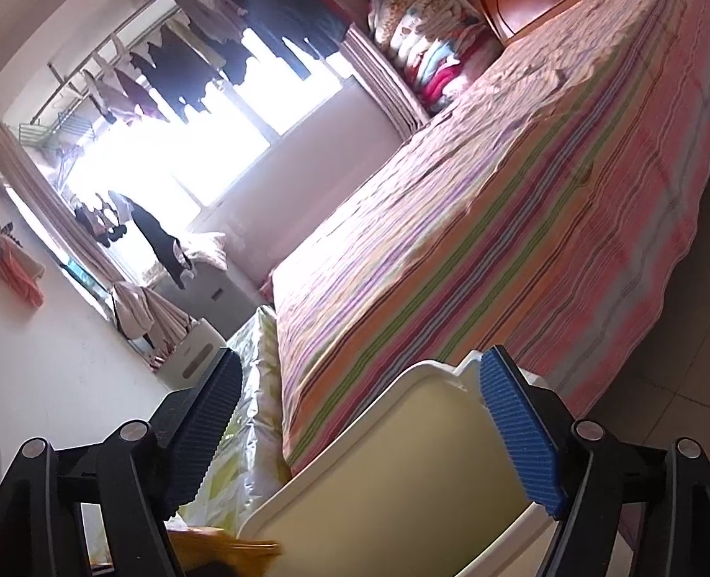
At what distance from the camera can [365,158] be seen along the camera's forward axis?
3.006 m

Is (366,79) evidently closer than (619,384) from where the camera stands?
No

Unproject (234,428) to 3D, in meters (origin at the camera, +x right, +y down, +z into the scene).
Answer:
(-0.174, 0.205, 0.509)

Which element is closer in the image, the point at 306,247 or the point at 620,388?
the point at 620,388

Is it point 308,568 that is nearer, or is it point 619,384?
point 308,568

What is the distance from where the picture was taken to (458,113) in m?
1.257

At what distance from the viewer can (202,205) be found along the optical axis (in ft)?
9.145

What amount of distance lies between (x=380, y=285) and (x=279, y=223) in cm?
258.1

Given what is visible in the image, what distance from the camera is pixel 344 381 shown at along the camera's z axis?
42.4 centimetres

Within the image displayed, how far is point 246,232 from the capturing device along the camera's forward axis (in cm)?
287.8

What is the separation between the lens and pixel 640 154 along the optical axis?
46.8cm

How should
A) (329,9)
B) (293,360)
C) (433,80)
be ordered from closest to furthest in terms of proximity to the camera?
(293,360) < (329,9) < (433,80)

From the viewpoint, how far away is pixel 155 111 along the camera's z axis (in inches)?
87.88

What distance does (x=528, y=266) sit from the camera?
1.465ft

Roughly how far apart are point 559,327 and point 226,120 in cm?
300.7

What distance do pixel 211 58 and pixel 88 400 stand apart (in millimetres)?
2094

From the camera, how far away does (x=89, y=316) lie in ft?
5.207

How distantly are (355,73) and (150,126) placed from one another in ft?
5.697

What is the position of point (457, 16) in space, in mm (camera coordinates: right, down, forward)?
(738, -1926, 2140)

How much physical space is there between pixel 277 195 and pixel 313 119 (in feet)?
2.299

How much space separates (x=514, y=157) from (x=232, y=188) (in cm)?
270.5

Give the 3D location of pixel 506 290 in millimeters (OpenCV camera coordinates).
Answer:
(187, 4, 445)

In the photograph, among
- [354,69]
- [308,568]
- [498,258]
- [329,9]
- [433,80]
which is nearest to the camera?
[308,568]
